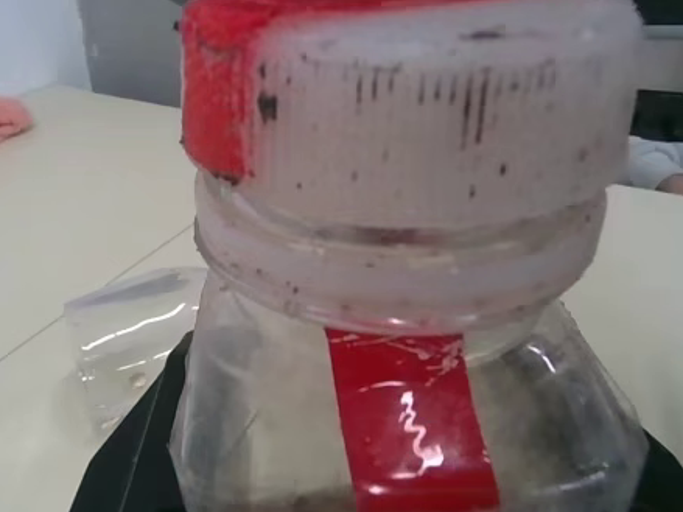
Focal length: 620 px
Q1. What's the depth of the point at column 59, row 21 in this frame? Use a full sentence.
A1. The z-distance from the camera to the point at column 59, row 21 is 79.8 centimetres.

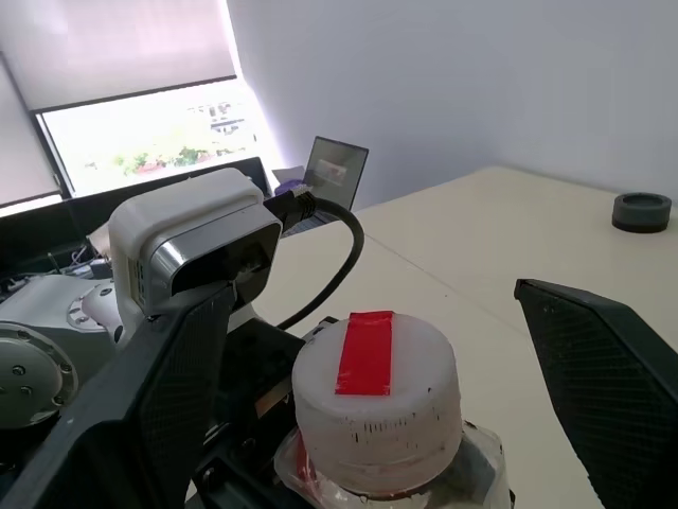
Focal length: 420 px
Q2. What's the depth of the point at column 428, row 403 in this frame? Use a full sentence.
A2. The z-distance from the camera to the point at column 428, row 403 is 8.3 centimetres.

